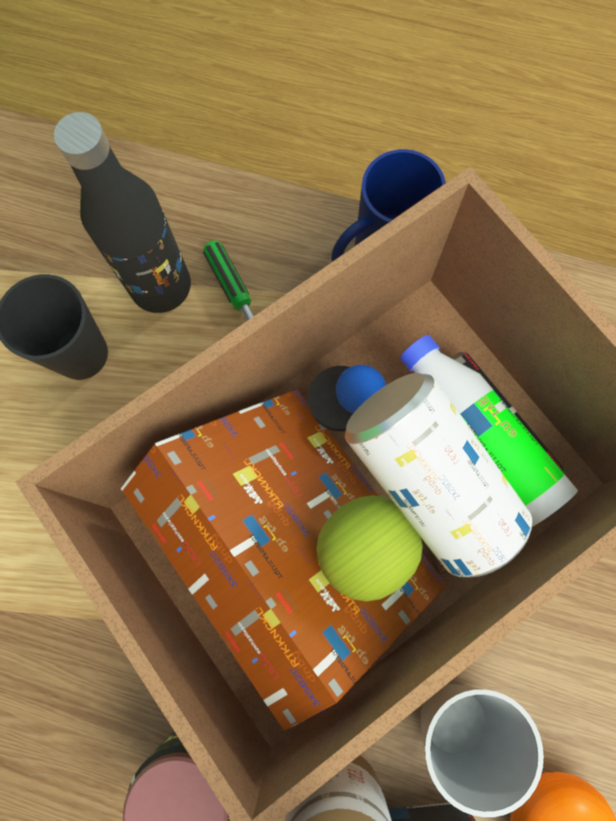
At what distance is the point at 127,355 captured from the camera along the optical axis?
638 millimetres

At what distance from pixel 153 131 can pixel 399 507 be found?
1621mm

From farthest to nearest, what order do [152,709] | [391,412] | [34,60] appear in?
[34,60] → [152,709] → [391,412]

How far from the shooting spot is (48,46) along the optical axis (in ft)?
6.019

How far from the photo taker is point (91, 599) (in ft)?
1.388

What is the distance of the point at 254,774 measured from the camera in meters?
0.461

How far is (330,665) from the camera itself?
433mm

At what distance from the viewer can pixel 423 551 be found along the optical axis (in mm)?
590

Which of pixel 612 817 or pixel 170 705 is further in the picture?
pixel 612 817

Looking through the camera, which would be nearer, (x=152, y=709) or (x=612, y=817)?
(x=612, y=817)

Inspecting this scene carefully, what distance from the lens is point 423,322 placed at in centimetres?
63.9

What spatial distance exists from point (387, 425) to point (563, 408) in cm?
25.1

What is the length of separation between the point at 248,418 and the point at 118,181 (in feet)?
0.632

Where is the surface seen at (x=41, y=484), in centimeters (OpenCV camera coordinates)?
(-17.5, 4.9, 44.7)

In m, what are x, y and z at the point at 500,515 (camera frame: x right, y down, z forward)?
(0.116, 0.064, 0.414)

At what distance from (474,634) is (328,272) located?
10.10 inches

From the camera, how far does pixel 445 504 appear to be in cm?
40.6

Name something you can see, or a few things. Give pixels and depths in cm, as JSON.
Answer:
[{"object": "cup", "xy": [50, 325], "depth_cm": 61.5}, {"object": "screwdriver", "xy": [228, 277], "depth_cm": 63.5}]
